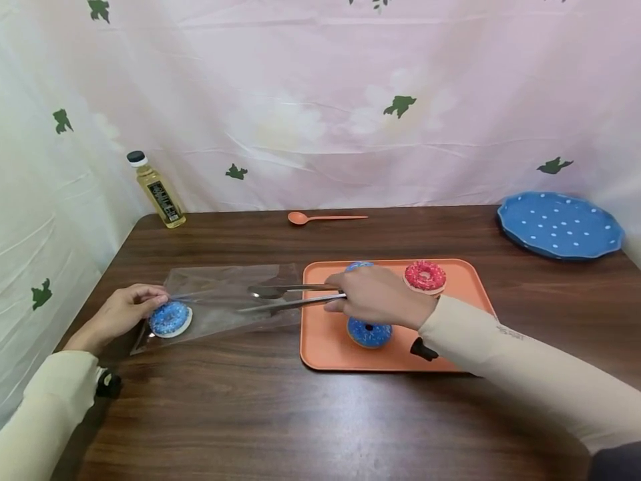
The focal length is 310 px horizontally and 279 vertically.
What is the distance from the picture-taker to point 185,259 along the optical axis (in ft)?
2.043

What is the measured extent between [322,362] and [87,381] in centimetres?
31.1

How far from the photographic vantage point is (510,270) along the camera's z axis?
59.0 cm

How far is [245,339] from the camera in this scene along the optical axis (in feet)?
1.615

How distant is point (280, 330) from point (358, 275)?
0.186 meters

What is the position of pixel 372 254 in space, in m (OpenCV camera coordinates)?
(0.102, 0.030, 0.621)

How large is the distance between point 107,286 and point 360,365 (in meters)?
0.515

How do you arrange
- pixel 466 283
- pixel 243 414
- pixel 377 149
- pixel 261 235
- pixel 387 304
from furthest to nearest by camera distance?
pixel 261 235 > pixel 377 149 > pixel 466 283 > pixel 243 414 > pixel 387 304

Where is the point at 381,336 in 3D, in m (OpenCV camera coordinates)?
(0.090, 0.158, 0.467)

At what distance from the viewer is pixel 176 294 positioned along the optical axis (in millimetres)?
531

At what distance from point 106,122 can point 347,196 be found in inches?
20.13

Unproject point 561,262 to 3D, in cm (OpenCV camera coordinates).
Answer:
(43.4, 4.4, 59.8)

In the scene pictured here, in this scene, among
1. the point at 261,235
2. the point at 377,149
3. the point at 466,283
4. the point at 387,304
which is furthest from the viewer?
the point at 261,235

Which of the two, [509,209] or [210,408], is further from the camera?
[509,209]

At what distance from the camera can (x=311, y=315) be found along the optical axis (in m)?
0.521

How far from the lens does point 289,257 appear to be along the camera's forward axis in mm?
616

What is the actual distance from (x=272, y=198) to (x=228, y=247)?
0.163 m

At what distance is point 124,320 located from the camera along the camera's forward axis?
0.440m

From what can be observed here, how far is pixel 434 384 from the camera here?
17.70 inches

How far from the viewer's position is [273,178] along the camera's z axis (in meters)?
0.657

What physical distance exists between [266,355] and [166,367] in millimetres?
160

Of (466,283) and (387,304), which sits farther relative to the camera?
(466,283)
